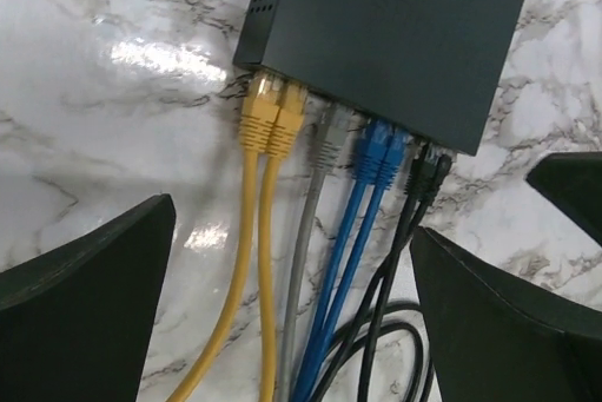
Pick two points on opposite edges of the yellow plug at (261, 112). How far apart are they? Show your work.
Physical size ≈ 1.4 cm
Edges: (243, 106), (275, 117)
Apparent size = √((275 - 243)² + (117 - 106)²) = 34 px
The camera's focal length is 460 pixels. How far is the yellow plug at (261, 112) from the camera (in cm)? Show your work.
Depth = focal length × physical size / apparent size = 460 × 1.4 / 34 = 18.9 cm
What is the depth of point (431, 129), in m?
0.249
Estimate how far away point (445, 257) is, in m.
0.113
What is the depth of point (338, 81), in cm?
20.5
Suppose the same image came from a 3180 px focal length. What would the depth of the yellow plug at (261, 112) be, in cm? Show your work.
Depth = focal length × physical size / apparent size = 3180 × 1.4 / 34 = 130.9 cm
